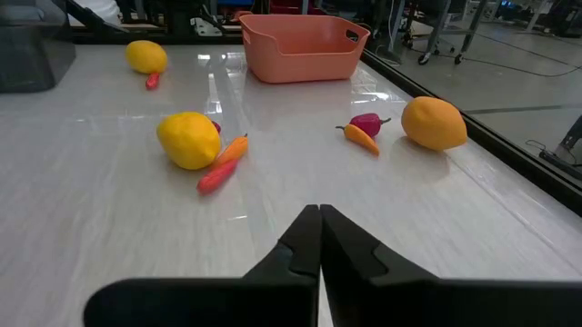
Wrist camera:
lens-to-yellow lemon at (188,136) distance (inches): 10.6
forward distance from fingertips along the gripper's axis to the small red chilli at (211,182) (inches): 5.8
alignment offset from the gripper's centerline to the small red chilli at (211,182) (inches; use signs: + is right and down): -3.3, 2.0
